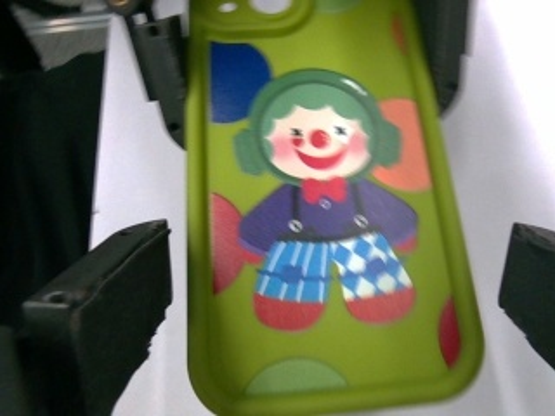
The Euclidean distance from the case at column 330, row 356 to point column 550, row 91 measures 7.8 inches.
Seen from the camera, the case at column 330, row 356 lies at a depth of 3.8 inches.
Of point column 35, row 274 and point column 398, row 122, the shallower in depth is point column 398, row 122.
Seen from the camera, point column 266, row 236 lies at a depth of 4.1 inches.
Of the pair point column 398, row 58 and point column 550, row 91, the one farther out is point column 550, row 91.
The photo places point column 37, row 283 at a depth of 9.8 inches.
From the lens, point column 496, row 75 is about 8.0 inches away.
Point column 35, row 274 and point column 398, row 122 sit about 9.7 inches from each other.
